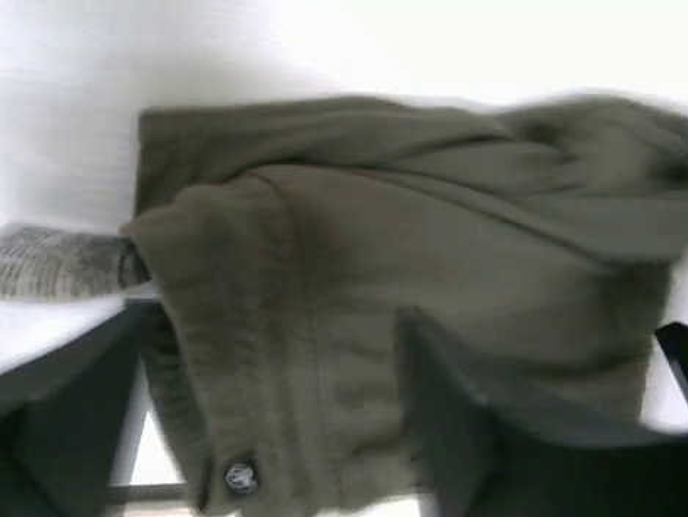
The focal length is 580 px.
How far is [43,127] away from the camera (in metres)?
0.192

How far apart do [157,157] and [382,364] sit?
123 mm

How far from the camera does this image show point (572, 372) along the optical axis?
0.945ft

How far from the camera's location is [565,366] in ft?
0.937

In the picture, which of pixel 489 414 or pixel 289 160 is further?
pixel 289 160

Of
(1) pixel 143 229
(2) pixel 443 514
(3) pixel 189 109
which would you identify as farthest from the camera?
(3) pixel 189 109

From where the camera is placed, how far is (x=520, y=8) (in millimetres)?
213

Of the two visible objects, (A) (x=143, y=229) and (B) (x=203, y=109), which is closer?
(A) (x=143, y=229)

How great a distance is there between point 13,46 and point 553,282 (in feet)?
0.754

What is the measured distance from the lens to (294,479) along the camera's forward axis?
249 millimetres

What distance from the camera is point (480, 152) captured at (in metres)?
0.226

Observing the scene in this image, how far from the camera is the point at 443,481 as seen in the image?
101 mm

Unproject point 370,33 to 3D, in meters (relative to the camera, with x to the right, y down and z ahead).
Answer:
(0.009, -0.079, 0.203)

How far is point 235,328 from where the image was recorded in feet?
0.661

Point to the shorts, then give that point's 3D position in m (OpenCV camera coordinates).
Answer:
[423,247], at (0.031, -0.004, 0.230)

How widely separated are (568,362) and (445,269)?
0.093 metres

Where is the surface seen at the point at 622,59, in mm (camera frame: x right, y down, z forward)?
(111, -80, 238)

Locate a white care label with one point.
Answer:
[41, 262]

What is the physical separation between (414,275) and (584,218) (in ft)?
0.256
